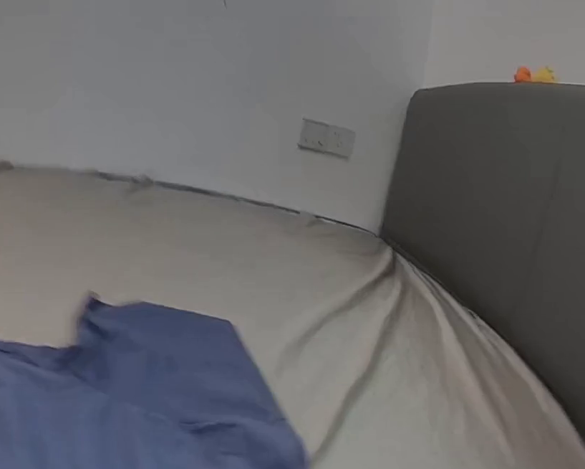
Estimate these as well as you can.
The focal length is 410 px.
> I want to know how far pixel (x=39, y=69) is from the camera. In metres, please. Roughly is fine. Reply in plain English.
The depth is 1.11 m.
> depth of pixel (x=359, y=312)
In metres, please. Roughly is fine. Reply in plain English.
0.57 m.
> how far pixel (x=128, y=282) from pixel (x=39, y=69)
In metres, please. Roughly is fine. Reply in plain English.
It's about 1.07 m.
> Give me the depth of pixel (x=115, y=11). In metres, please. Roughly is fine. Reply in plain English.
It's about 1.12 m away.
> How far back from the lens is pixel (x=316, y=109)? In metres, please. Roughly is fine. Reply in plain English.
Approximately 1.33 m.
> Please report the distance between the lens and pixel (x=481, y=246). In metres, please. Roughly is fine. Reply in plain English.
I'd estimate 0.88 m.
